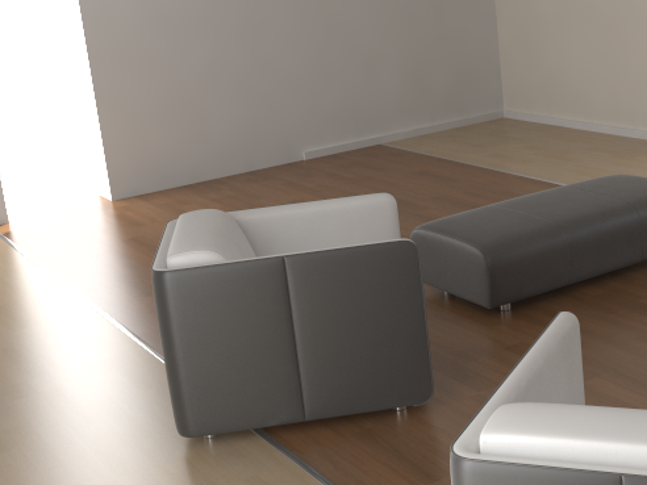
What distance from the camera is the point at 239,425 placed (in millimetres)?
4133

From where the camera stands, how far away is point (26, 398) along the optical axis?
4850mm

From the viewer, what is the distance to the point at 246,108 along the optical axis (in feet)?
28.3

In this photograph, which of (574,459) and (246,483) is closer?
(574,459)

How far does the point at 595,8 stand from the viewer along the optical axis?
8385 millimetres

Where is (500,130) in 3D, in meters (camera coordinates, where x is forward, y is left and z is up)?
(9.15, -1.40, 0.89)

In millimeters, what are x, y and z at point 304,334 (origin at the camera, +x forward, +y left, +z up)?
(4053, 63, -316)

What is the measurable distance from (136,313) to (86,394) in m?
0.99

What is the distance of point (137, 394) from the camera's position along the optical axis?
473 centimetres

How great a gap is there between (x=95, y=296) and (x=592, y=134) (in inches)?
164

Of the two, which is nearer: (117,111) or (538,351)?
(538,351)

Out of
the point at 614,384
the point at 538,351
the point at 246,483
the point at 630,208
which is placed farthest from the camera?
the point at 630,208

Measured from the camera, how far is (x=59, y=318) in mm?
5829

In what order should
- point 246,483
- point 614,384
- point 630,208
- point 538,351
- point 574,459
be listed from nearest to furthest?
point 574,459 → point 538,351 → point 246,483 → point 614,384 → point 630,208

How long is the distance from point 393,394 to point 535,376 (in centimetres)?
139

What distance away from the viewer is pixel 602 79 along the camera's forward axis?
8.49m

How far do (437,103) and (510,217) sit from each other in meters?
4.24

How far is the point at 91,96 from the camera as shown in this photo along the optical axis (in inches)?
322

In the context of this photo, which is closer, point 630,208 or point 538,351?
point 538,351

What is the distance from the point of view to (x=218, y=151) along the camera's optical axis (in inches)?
339

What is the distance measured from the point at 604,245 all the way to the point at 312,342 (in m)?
1.75

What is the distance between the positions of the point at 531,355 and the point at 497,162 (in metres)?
5.32

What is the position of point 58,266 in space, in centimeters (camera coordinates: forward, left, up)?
(678, 149, -13)
